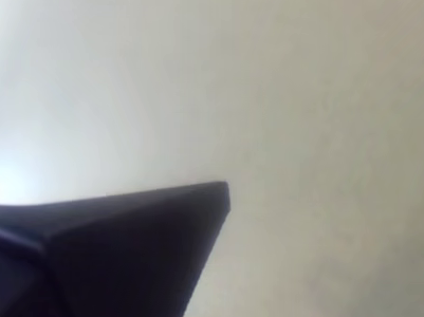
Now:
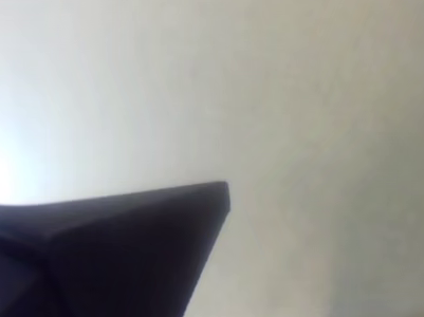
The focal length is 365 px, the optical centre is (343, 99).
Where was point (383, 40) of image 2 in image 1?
[420, 156]
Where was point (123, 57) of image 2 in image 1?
[174, 124]
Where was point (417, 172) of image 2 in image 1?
out of view
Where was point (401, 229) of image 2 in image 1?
out of view
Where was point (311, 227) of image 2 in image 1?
[333, 307]
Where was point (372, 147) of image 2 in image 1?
[398, 246]
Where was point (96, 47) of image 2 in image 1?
[147, 106]
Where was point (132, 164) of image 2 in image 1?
hidden
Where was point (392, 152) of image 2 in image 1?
[414, 252]
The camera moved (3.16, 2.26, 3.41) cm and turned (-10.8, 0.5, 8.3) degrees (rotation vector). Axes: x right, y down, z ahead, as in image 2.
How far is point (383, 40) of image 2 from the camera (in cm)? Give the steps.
In image 1: (420, 156)
Lens distortion: small
Without the rotation = (420, 156) rotated by (10.8, -0.5, -8.3) degrees = (418, 76)
Shift in y = 76 - 40 = 36 px
Pixels from centre = 76 - 99 = -23 px
Depth = (focal length * move down - pixels from centre * move ahead) / shift = (365 * 2.26 - (-23) * 3.41) / 36 = (824.9 - (-78.43)) / 36 = 903.33 / 36 = 25.1 cm
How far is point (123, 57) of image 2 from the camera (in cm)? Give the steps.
In image 1: (174, 124)
Lens distortion: too large to triangulate
Depth by eye: about 25.6 cm
